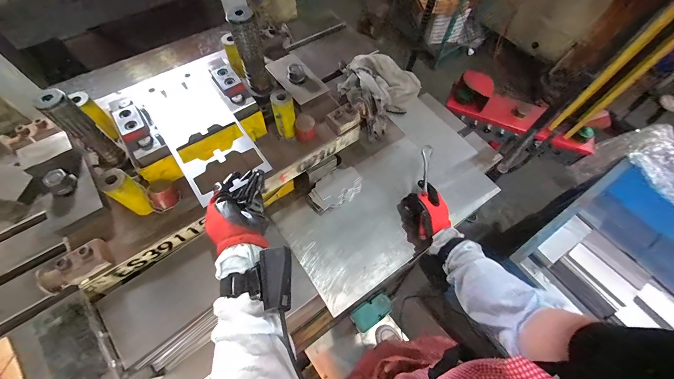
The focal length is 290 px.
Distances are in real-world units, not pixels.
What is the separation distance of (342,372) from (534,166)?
4.233 feet

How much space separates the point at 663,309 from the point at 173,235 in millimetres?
1848

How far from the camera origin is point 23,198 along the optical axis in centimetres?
65.0

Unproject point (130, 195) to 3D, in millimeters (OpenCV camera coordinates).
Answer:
(-334, 10, 461)

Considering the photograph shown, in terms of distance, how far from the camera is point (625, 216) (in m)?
1.308

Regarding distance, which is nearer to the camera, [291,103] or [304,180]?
[291,103]

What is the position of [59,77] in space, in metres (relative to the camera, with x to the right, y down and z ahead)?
(-1.343, -0.541, 1.382)

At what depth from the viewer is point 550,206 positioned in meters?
1.543

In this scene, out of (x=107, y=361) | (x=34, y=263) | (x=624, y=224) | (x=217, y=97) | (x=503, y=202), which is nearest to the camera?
(x=107, y=361)

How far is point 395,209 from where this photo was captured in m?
0.670

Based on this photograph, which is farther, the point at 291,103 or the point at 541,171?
the point at 541,171

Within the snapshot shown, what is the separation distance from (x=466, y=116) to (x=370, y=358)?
98.8 centimetres

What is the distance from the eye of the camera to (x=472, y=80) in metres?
1.098

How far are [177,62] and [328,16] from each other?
0.650m

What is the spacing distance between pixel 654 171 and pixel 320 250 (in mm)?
1465

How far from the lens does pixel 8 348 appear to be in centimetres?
51.4

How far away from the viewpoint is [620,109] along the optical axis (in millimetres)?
2033

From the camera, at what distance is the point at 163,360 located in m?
0.497

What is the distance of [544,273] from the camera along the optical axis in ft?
4.262

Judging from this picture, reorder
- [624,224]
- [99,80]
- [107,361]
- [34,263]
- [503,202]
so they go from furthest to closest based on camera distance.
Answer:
[503,202], [624,224], [99,80], [34,263], [107,361]

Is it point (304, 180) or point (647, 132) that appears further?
point (647, 132)

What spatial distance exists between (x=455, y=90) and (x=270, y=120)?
94.3 cm

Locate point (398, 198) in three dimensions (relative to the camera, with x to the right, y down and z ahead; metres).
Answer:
(0.147, 0.021, 0.686)
